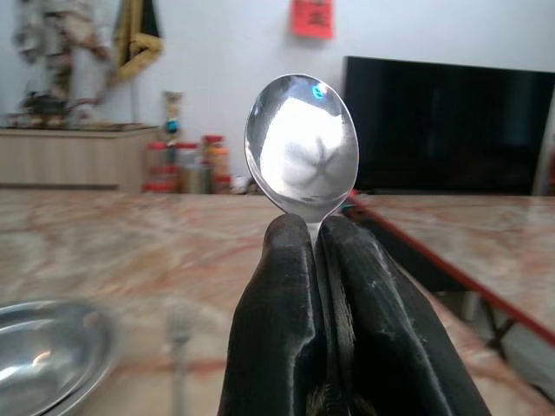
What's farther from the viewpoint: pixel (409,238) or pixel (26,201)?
pixel (26,201)
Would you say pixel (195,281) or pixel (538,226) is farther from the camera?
pixel (538,226)
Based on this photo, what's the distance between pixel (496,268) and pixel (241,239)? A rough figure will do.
446 millimeters
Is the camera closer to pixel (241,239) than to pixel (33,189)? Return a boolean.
true
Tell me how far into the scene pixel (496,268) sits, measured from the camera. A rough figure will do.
586 millimeters
